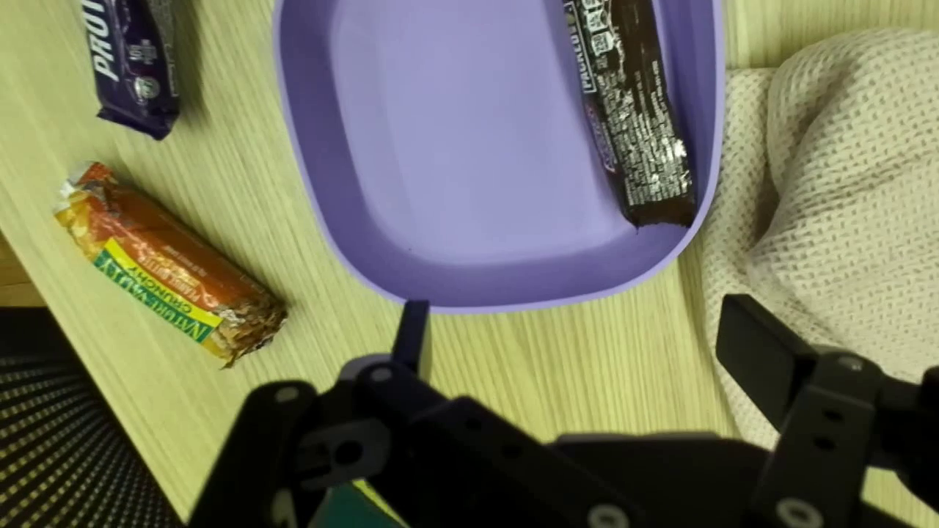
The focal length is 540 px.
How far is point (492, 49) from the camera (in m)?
0.245
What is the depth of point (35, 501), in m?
0.509
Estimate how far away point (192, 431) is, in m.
0.344
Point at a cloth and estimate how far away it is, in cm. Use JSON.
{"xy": [843, 206], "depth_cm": 19.9}
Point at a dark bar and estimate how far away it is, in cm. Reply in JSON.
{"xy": [635, 116], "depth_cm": 22.4}
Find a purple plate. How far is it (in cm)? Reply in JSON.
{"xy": [463, 140], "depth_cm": 26.2}
